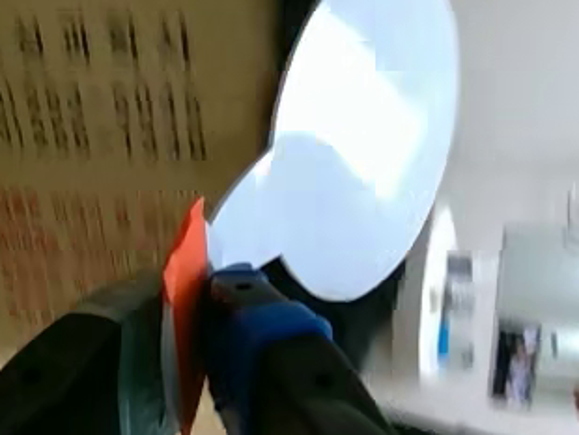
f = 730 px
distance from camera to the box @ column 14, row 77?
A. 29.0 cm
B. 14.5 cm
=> B
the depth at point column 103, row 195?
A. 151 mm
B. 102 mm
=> A
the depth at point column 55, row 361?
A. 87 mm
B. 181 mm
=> A
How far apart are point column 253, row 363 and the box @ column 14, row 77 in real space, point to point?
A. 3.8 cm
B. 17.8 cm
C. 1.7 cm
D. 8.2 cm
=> D
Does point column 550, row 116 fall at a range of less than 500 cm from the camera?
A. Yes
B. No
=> A
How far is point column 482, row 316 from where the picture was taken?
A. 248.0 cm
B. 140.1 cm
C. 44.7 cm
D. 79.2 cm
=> A
